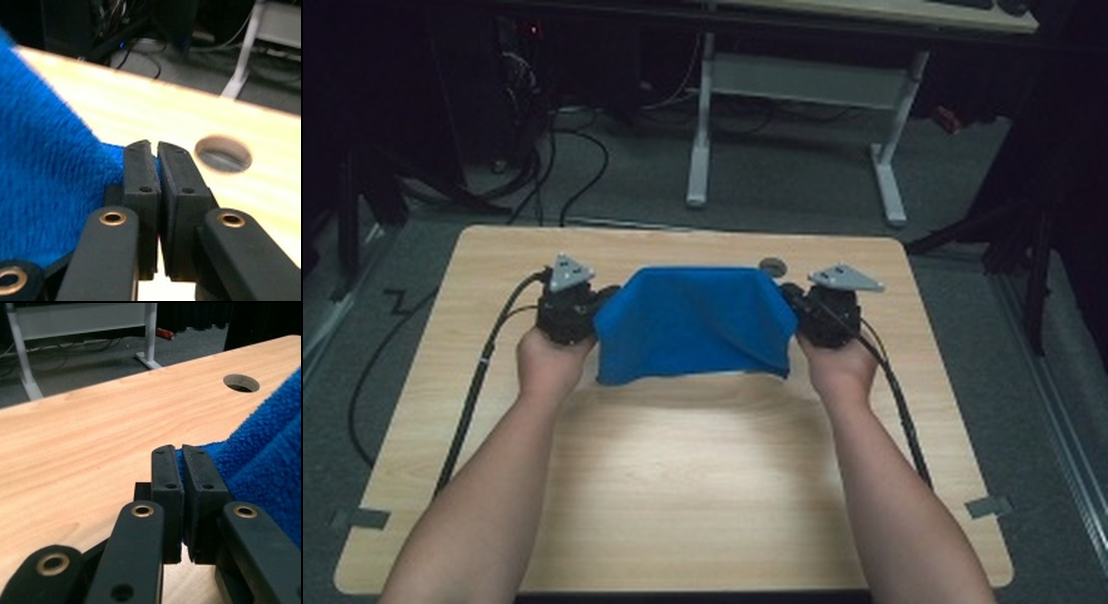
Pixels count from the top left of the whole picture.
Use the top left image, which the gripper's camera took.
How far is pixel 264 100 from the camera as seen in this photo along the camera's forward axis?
1.517m

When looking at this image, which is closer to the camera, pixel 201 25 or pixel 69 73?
pixel 69 73

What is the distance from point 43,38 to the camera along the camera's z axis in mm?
1339

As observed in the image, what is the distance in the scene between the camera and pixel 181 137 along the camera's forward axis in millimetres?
298

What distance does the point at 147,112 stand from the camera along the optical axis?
1.064ft

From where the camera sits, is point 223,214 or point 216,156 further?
point 216,156

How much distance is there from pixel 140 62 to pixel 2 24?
0.702 metres

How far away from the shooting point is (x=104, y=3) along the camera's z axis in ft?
5.247

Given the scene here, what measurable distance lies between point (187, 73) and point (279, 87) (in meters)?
0.453

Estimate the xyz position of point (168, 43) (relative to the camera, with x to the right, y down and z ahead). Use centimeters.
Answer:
(10.0, -63.0, 190.6)

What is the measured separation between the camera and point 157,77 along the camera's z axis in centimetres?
162.2

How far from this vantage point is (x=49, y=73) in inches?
14.47

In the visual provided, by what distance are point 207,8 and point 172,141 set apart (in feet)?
5.605

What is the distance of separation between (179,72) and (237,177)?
1464 mm

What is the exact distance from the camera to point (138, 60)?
1.734 m

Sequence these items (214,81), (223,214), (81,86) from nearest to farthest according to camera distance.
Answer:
(223,214) < (81,86) < (214,81)

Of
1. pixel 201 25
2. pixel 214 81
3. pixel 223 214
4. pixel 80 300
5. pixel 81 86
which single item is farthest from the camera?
pixel 201 25

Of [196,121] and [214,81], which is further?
[214,81]

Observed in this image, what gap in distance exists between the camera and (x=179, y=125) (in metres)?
0.311

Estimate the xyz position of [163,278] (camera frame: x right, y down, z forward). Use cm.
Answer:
(0.8, 8.0, 19.9)

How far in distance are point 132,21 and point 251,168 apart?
5.543ft

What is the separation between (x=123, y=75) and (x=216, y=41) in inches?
64.57

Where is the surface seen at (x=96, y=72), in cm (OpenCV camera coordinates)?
(-6.5, -9.2, 37.5)
